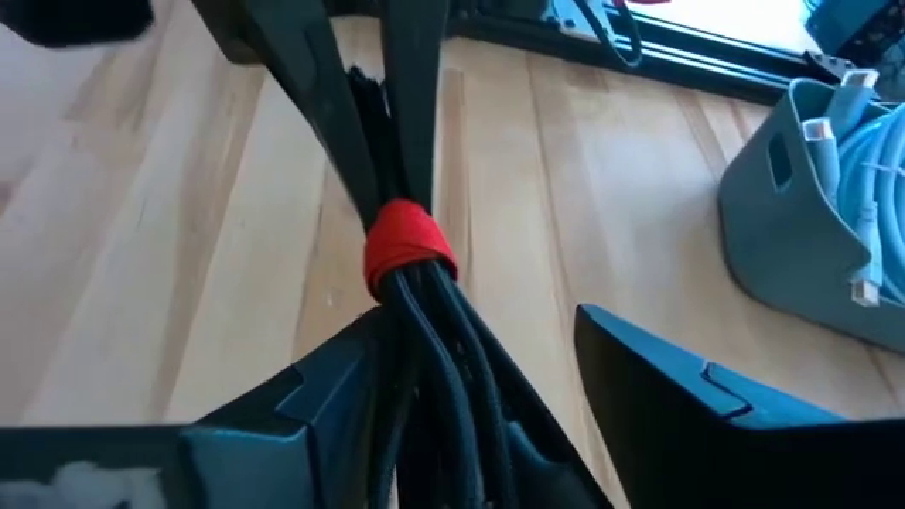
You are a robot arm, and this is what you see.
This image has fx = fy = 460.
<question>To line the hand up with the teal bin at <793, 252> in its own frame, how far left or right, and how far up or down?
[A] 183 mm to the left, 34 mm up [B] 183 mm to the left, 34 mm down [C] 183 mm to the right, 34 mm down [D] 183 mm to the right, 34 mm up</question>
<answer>[C] 183 mm to the right, 34 mm down</answer>
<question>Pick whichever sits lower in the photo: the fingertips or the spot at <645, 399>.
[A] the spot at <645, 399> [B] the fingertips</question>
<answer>[A] the spot at <645, 399></answer>
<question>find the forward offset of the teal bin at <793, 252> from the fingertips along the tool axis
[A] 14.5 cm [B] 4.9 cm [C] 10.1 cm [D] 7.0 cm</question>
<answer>[A] 14.5 cm</answer>
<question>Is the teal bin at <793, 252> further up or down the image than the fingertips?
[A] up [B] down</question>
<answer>[A] up</answer>
